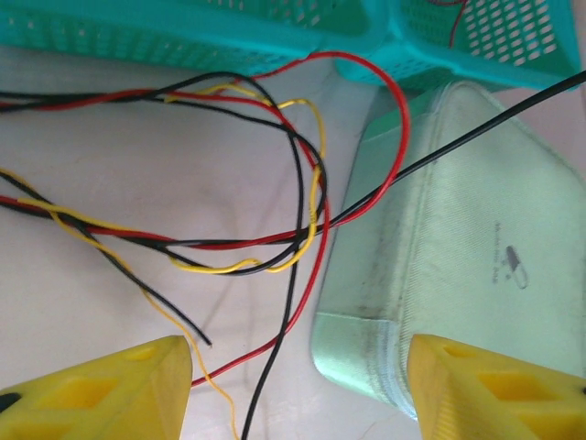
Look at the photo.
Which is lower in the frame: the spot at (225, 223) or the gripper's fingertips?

the gripper's fingertips

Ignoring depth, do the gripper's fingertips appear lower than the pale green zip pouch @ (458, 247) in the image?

yep

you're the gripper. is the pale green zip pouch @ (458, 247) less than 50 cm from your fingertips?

yep

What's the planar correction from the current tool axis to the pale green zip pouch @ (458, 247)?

right 11.3 cm and down 5.5 cm

